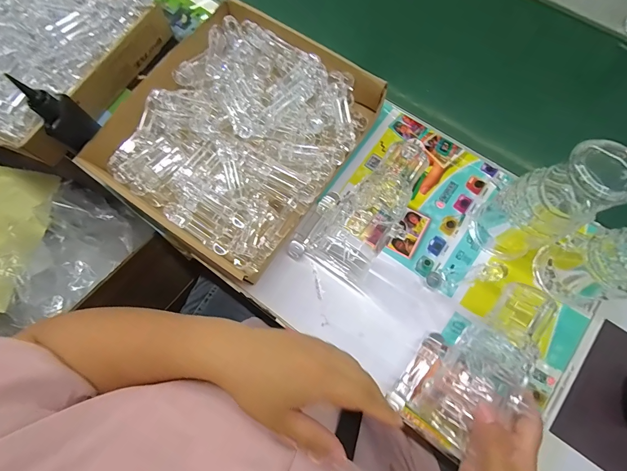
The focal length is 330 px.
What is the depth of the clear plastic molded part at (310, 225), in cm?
41.2
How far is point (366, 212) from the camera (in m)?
0.367
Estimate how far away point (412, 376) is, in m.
0.358
